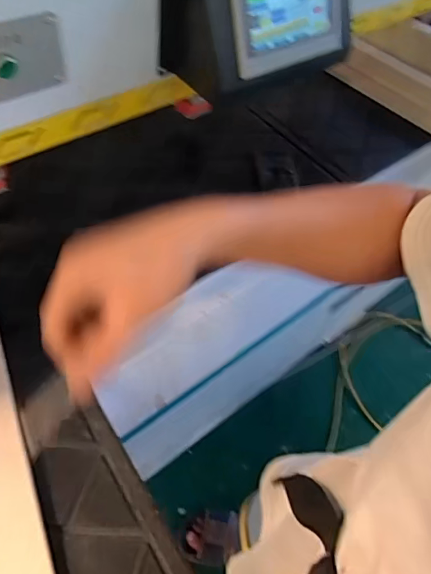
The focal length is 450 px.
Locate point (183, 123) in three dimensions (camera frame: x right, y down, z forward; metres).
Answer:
(-0.075, -0.379, 0.965)

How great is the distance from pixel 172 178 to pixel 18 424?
21.32 inches

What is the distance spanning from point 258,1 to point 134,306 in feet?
1.563

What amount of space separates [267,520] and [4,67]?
2.022 ft

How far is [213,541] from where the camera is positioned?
1.359 meters

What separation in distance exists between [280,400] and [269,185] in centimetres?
85.0

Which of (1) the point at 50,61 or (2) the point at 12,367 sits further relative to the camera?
(2) the point at 12,367

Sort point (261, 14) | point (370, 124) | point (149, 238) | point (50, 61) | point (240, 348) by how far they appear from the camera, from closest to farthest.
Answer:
point (149, 238)
point (50, 61)
point (261, 14)
point (240, 348)
point (370, 124)

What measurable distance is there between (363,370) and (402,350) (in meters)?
0.154

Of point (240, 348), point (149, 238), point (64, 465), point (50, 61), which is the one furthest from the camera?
point (240, 348)

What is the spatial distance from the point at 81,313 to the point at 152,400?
0.523 m

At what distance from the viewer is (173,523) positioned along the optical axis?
53.93 inches

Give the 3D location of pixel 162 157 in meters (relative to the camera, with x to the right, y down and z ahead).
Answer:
(-0.120, -0.290, 0.942)

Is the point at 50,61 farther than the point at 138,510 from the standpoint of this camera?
No

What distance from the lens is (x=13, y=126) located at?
0.547m

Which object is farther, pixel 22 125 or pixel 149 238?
pixel 22 125

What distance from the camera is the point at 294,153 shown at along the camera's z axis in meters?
0.984

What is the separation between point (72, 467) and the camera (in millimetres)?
619

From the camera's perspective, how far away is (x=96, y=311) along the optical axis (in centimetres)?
31.2

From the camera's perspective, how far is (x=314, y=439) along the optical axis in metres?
1.559

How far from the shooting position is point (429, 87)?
1.072 metres

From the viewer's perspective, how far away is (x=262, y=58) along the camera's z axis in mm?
580

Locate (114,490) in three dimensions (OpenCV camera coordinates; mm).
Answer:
(-128, 237, 621)
